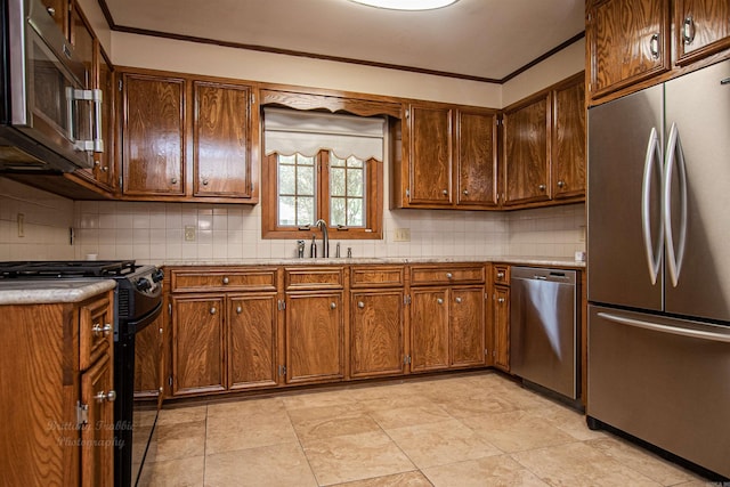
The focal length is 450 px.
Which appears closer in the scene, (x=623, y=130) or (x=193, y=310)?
(x=623, y=130)

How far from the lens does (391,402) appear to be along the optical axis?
2957mm

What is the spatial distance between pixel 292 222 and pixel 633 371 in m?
2.52

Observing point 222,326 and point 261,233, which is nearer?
point 222,326

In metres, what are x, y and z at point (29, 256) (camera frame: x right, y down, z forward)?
(-1.69, 0.06, 2.27)

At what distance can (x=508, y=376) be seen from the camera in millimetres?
3492

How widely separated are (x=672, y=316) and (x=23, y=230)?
3.10 metres

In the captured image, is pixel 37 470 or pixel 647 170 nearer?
pixel 37 470

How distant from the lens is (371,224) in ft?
12.7

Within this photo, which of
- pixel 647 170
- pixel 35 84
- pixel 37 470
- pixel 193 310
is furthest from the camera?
pixel 193 310

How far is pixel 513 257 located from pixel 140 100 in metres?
3.19

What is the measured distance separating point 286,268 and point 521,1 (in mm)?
2224

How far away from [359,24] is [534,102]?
1.49 metres

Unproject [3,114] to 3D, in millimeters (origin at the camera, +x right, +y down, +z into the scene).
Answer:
(-971, -347, 1212)

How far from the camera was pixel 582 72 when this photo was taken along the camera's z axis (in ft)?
10.0

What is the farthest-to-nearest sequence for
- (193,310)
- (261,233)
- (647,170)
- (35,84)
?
(261,233) → (193,310) → (647,170) → (35,84)

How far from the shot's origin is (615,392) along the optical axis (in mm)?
2336

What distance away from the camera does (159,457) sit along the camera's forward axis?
2.18 m

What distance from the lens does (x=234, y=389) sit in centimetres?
296

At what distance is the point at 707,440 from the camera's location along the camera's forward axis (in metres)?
1.89

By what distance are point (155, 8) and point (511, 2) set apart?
2199mm

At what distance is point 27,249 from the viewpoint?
2254 mm

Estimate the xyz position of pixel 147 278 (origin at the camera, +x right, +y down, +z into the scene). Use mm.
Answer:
(-916, 149, 1900)
